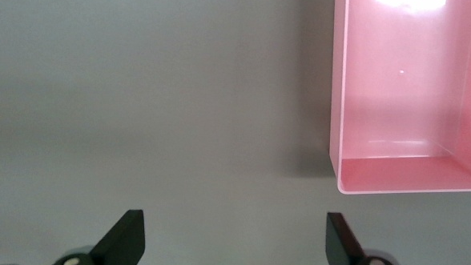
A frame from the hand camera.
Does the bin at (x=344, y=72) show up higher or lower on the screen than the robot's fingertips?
higher
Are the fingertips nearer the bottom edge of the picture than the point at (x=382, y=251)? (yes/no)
no
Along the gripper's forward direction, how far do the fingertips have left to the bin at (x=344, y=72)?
25.3 cm
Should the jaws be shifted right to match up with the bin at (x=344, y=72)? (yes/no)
yes
